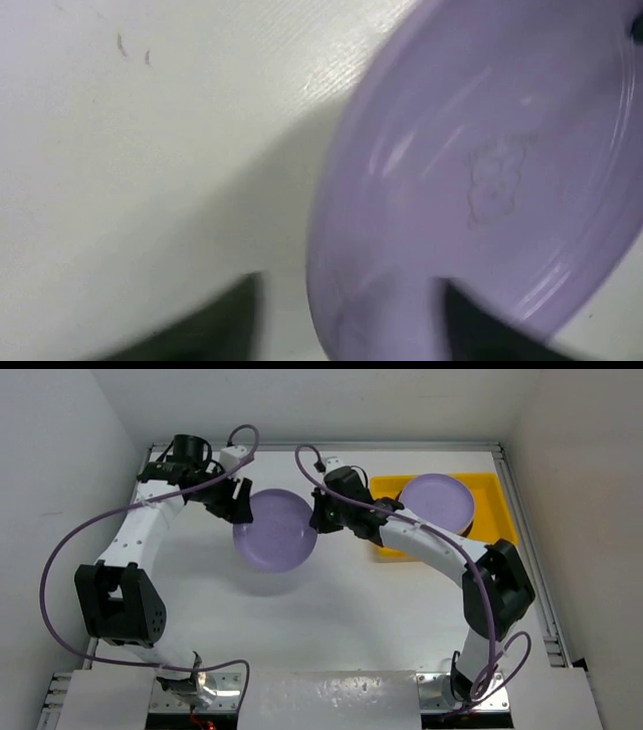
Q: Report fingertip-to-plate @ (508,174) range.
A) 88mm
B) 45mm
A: A) 88mm
